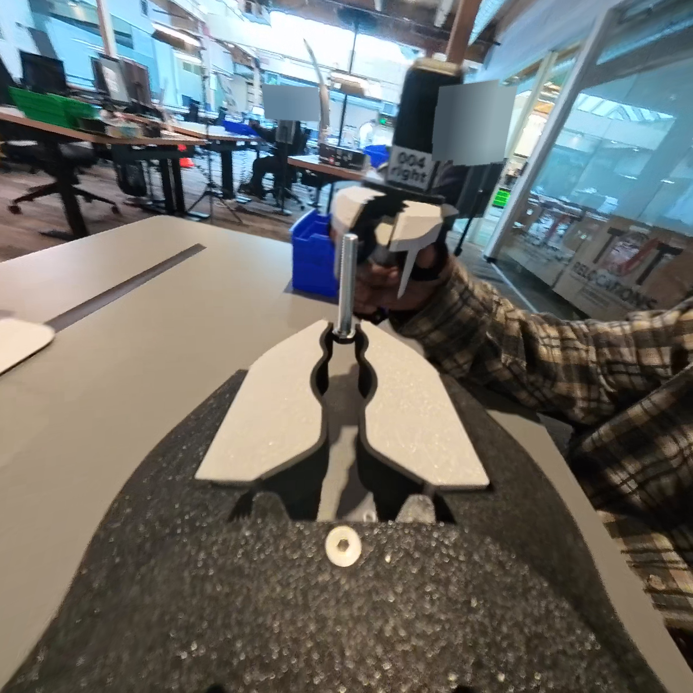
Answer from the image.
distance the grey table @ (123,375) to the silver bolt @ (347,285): 29.2 centimetres
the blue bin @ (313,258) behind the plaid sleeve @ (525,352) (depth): 13.1 centimetres
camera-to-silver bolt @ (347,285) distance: 11.4 centimetres
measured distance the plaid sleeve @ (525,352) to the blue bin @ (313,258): 33.8 centimetres
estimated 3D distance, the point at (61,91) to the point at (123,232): 434.7 centimetres
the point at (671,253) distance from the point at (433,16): 568.9 centimetres
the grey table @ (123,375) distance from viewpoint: 29.3 centimetres
